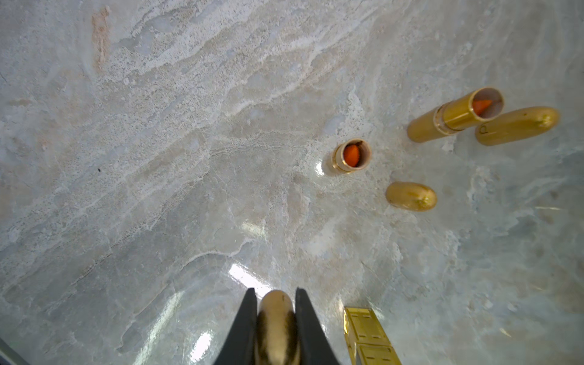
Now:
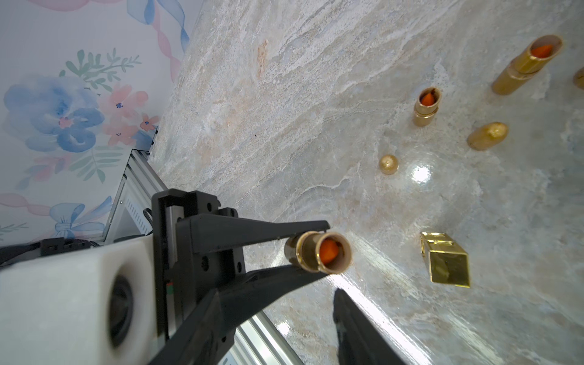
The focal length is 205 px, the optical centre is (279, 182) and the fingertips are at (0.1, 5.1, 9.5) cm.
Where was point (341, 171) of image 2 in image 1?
[240, 230]
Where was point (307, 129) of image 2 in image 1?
[187, 165]
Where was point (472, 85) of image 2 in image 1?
[388, 125]
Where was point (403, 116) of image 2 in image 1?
[315, 157]
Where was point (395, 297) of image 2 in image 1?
out of view
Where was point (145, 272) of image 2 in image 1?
out of view
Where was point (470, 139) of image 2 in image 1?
[388, 193]
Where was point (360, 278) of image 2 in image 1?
out of view
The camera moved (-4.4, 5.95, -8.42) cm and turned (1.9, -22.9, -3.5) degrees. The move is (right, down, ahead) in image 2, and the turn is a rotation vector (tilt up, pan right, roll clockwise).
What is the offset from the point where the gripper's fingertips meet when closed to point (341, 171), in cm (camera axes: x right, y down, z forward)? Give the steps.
Same point in image 1: (240, 230)
Lens distortion: small
Corrected for the turn = (240, 230) rotated by (-1.9, 22.9, 3.5) degrees = (320, 237)
Disparity in y = 237 − 171 = 66 px
Pixels from centre = 237 − 182 = 55 px
Depth = (focal length × move down − pixels from centre × move ahead) / disparity = (205 × 5.95 − 55 × (-8.42)) / 66 = (1219.75 − (-463.1)) / 66 = 1682.85 / 66 = 25.5 cm
Right of the camera = (x − centre x) × depth / focal length = (341 − 279) × 25.5 / 205 = 7.7 cm
Down from the camera = (y − centre y) × depth / focal length = (171 − 182) × 25.5 / 205 = -1.4 cm
Offset = (right, down, depth) − fingertips = (7.7, -1.4, 25.5) − (0.1, 5.1, 9.5) = (7.6, -6.5, 16.0) cm
Between the fingers? no
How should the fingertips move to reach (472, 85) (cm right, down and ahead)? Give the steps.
Same point in image 1: (388, 125)
Lens distortion: small
Corrected for the turn = (388, 125) rotated by (-1.9, 22.9, 3.5) degrees = (534, 124)
Disparity in x = 534 − 472 = 62 px
Pixels from centre = 534 − 279 = 255 px
Depth = (focal length × move right − pixels from centre × move ahead) / disparity = (205 × (-4.4) − 255 × (-8.42)) / 62 = (-902 − (-2147.1)) / 62 = 1245.1 / 62 = 20.1 cm
Right of the camera ≈ 19.1 cm
Down from the camera ≈ -9.0 cm
Offset = (right, down, depth) − fingertips = (19.1, -9.0, 20.1) − (0.1, 5.1, 9.5) = (19.0, -14.1, 10.6) cm
Between the fingers? no
